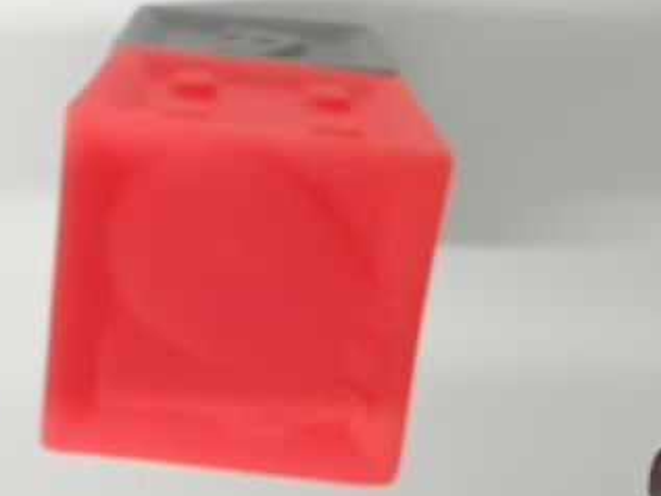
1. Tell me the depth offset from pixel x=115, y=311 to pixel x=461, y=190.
By about 111 mm.
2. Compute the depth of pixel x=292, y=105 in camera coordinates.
The camera is 163 mm from pixel x=292, y=105.
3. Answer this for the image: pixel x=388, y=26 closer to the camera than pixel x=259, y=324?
no
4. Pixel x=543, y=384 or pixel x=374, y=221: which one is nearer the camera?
Pixel x=374, y=221.
